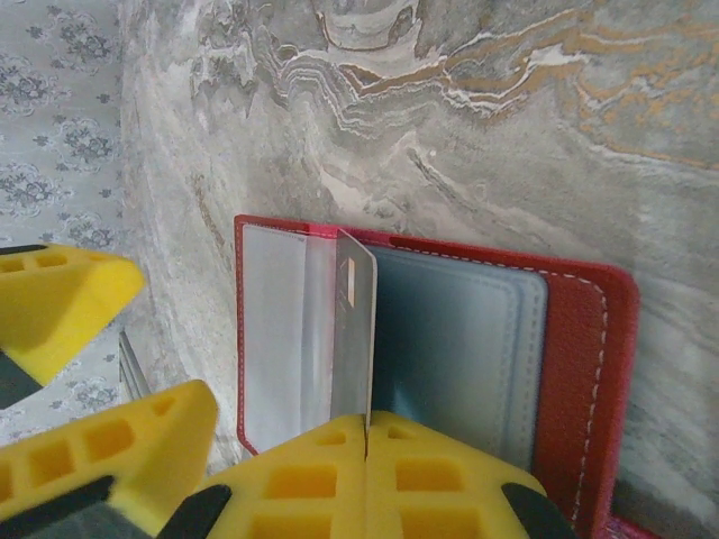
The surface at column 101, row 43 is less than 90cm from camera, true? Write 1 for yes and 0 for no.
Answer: 1
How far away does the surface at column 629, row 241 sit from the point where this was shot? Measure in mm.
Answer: It's 69mm away.
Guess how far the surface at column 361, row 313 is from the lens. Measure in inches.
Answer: Estimated at 4.3in.
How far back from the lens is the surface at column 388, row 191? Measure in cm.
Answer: I'd estimate 11.7cm.
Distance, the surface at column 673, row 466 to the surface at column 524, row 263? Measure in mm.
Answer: About 39mm, straight-line.
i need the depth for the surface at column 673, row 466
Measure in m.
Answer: About 0.065m.
